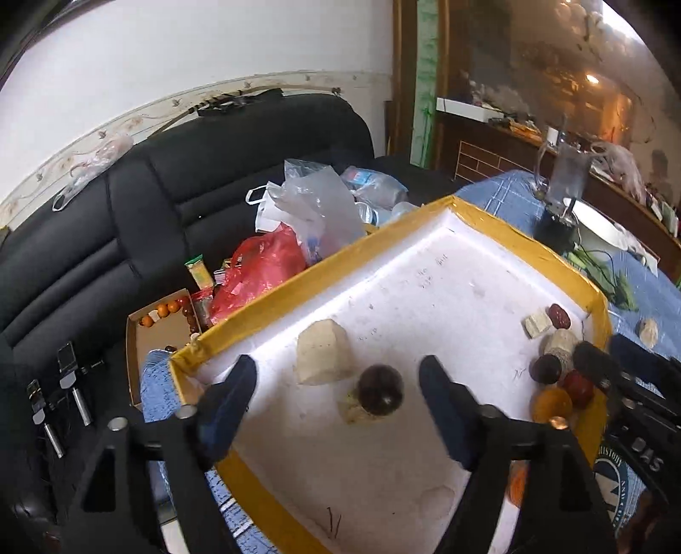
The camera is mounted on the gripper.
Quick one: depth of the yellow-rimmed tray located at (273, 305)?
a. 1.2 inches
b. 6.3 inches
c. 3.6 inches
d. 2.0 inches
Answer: b
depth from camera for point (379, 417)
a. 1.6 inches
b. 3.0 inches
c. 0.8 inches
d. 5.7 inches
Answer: d
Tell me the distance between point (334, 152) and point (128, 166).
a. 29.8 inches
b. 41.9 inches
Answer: a
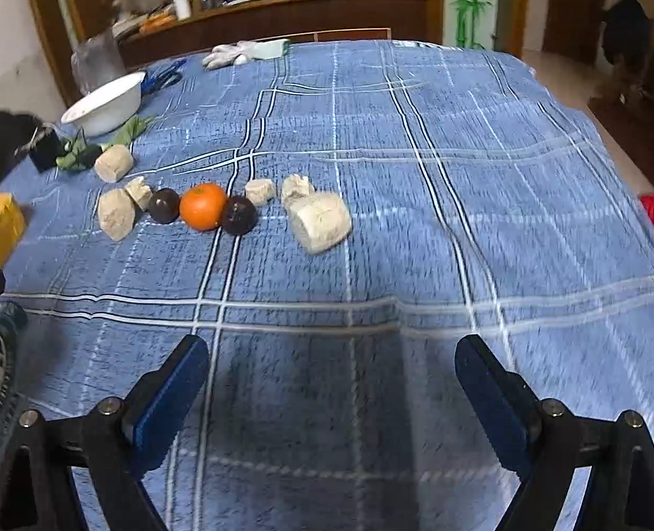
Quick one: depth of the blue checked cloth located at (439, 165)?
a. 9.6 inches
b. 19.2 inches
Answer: a
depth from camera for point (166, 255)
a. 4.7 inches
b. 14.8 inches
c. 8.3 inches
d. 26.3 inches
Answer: c
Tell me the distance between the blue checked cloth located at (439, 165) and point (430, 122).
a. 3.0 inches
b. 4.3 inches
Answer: a
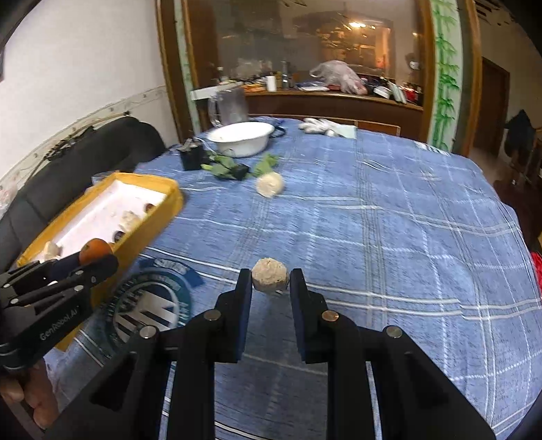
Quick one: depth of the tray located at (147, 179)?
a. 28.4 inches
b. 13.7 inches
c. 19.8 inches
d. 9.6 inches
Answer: b
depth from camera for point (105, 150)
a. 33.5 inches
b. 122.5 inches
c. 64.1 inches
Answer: a
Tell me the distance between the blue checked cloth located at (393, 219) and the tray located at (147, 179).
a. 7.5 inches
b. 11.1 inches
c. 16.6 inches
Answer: c
